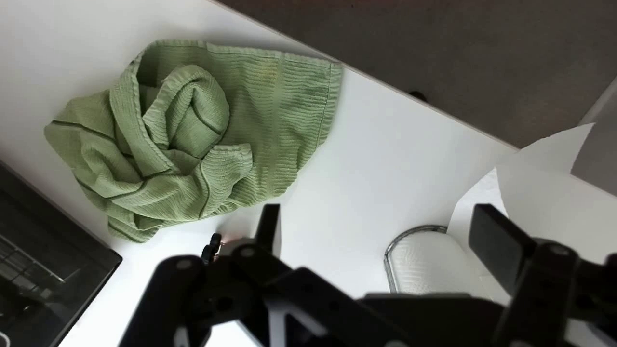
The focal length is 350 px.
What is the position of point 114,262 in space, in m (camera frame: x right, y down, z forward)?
(-0.277, 0.123, 0.500)

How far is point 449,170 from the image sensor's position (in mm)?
456

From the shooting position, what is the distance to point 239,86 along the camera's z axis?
411 mm

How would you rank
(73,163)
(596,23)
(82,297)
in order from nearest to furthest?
(73,163), (82,297), (596,23)

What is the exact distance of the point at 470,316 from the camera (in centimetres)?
8.9

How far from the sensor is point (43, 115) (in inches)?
17.14

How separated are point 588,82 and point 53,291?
1488mm

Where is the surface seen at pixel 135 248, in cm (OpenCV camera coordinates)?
(-26.3, 10.8, 52.9)

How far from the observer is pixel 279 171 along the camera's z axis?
43.6cm

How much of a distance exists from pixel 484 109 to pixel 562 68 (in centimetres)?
26.0

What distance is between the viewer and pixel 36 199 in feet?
1.494

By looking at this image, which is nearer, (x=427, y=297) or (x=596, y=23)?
(x=427, y=297)

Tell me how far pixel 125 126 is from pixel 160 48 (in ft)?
0.307

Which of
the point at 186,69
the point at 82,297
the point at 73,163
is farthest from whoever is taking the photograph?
the point at 82,297

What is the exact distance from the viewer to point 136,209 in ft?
1.390

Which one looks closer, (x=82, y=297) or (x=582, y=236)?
(x=82, y=297)

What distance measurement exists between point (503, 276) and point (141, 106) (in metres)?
0.379

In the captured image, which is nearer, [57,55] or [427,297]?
[427,297]

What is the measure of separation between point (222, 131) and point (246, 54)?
92 millimetres

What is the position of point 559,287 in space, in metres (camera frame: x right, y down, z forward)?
(0.064, 0.029, 0.091)

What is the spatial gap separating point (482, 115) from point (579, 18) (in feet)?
1.253

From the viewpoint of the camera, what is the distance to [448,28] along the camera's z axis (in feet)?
3.584

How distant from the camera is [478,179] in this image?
46.2 centimetres
